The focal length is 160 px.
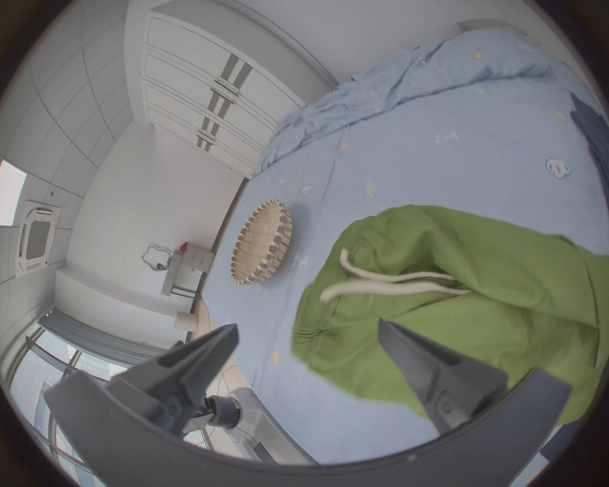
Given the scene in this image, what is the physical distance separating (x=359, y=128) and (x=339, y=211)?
322mm

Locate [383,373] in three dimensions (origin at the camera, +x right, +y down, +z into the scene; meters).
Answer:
(0.098, 0.159, 0.156)

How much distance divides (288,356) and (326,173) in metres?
0.497

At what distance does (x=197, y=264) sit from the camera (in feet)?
9.032

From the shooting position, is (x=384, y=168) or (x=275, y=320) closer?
(x=384, y=168)

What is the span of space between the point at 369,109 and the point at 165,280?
3.451 meters

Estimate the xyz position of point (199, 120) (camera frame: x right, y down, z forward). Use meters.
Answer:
(-1.080, -1.286, 1.274)

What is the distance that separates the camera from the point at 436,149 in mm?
240

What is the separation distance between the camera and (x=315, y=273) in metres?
0.353

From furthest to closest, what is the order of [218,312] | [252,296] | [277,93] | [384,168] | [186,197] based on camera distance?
[186,197], [277,93], [218,312], [252,296], [384,168]

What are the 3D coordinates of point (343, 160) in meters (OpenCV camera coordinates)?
(0.116, -0.242, 0.440)

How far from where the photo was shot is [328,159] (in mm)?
498

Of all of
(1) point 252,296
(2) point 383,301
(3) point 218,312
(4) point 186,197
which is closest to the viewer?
(2) point 383,301

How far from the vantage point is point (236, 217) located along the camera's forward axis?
100.4 cm

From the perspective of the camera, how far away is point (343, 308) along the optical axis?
0.231 m

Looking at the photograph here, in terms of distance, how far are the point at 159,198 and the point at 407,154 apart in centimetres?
319.3

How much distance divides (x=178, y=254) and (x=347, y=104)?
3.236 m

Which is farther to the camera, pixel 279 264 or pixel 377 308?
pixel 279 264

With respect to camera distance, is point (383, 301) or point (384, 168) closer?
point (383, 301)

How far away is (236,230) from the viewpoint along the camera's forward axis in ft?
2.938

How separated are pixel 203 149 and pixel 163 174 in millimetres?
969

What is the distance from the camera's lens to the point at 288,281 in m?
0.406

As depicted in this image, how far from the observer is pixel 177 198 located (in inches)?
89.99
